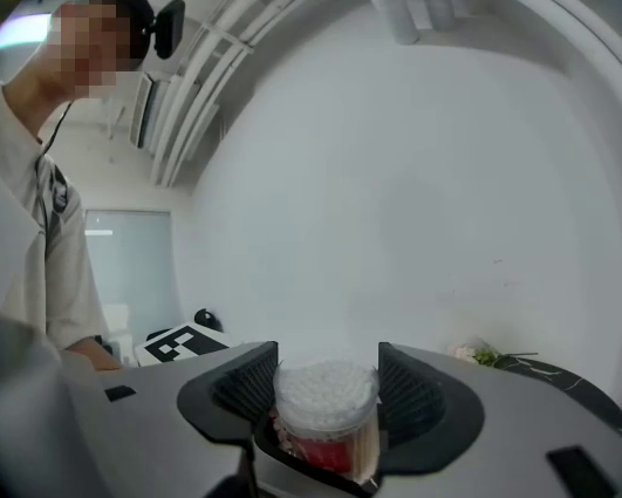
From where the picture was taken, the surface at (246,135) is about 50 inches away.
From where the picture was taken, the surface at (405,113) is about 22 inches away.
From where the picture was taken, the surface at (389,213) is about 24 inches away.
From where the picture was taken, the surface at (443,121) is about 18 inches away.
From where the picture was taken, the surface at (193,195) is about 86 inches away.
